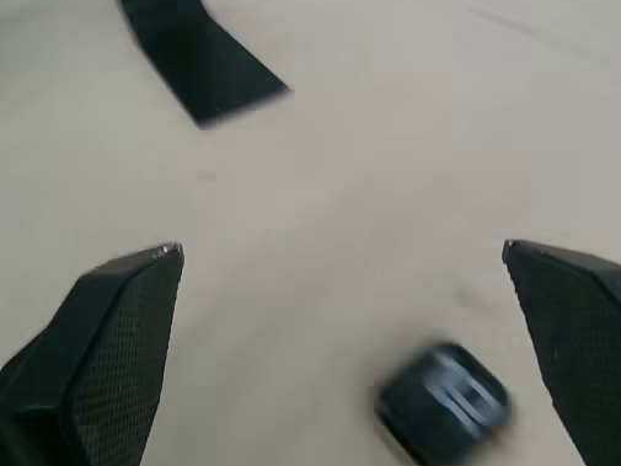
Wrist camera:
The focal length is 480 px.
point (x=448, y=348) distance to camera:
15.8 centimeters.
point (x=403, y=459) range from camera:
14.9 centimeters.
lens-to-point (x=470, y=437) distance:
14.5 centimeters.
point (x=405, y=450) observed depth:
14.7 centimeters.
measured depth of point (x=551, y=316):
8.8 centimeters.
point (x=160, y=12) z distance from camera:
29.1 centimeters.
